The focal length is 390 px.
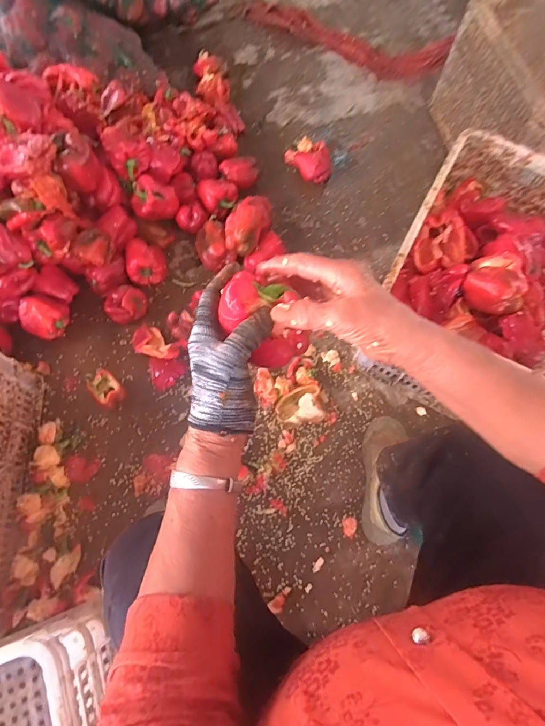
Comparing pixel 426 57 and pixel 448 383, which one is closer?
pixel 448 383

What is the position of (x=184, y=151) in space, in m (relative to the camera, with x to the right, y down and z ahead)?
(-0.239, -0.579, 1.053)

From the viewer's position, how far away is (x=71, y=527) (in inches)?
30.94

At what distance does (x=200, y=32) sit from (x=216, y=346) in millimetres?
1625

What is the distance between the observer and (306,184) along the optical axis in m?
1.16

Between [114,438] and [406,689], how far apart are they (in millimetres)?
760

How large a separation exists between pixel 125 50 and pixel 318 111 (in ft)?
2.04

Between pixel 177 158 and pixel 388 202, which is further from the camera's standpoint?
pixel 388 202

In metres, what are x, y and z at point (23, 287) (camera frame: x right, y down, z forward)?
(-0.564, -0.171, 0.876)

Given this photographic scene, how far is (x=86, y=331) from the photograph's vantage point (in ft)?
3.10

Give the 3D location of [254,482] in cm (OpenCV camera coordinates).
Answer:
(-4.0, 25.6, 82.8)

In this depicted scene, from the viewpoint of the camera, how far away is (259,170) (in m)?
1.14

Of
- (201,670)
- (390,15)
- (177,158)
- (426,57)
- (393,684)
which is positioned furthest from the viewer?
(390,15)

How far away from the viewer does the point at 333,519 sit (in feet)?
2.64

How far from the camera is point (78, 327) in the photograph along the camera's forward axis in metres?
0.94

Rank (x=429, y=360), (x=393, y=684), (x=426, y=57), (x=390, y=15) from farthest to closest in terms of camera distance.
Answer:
(x=390, y=15) > (x=426, y=57) > (x=429, y=360) > (x=393, y=684)

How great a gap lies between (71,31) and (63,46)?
52mm

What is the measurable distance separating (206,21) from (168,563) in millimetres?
1807

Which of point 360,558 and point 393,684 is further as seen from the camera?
point 360,558

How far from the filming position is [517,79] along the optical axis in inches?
36.30

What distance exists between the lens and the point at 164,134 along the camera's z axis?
1034 mm

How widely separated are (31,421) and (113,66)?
104.6 centimetres

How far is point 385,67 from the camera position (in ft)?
4.39
